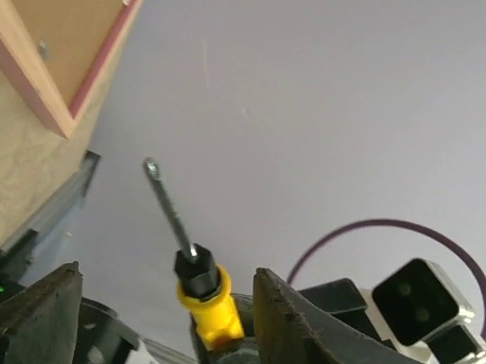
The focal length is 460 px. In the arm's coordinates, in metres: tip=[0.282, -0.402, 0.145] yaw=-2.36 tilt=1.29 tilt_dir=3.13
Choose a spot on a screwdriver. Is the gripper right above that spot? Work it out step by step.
Screwdriver: at (205, 281)
Where the gripper would land: (167, 275)
Offset right in the image: about 0.003 m
Offset up in the image: about 0.001 m
Image right, in the arm's axes = (cos(yaw), sin(yaw)) = (cos(-2.36), sin(-2.36)) = (-0.710, -0.704)
Image up, in the arm's axes = (-sin(yaw), cos(yaw)) = (0.704, -0.710)
Move = offset right * image right + offset up * image up = 0.003 * (-0.710, -0.704) + 0.001 * (0.704, -0.710) = (-0.001, -0.003) m
Goal = tip + move = (0.282, -0.402) + (-0.001, -0.003) = (0.281, -0.405) m
Distance to move = sqrt((-0.001)^2 + (-0.003)^2) = 0.003 m
Lined up (within 0.02 m)? 0.003 < 0.02, so yes
